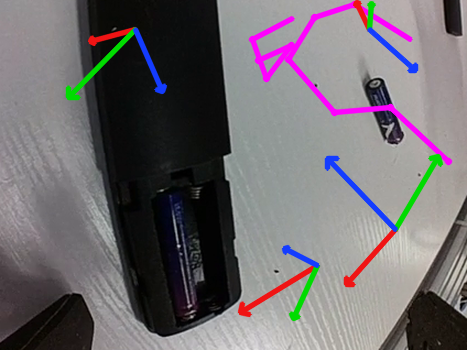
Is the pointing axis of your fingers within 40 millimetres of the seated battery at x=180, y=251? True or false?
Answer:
true
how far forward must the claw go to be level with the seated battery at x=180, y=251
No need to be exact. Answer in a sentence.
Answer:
The seated battery at x=180, y=251 lies ahead of the gripper tips, along the gripper axis, by 20 millimetres.
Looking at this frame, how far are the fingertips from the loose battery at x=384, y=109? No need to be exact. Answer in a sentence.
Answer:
From the fingertips, the distance to the loose battery at x=384, y=109 comes to 143 millimetres.
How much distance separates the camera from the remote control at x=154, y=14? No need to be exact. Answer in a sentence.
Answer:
In camera coordinates, the remote control at x=154, y=14 has a depth of 96 millimetres.
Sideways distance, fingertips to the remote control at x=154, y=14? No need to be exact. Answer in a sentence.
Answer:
For the fingers to line up with the remote control at x=154, y=14, the hand should shift 25 millimetres to the left.
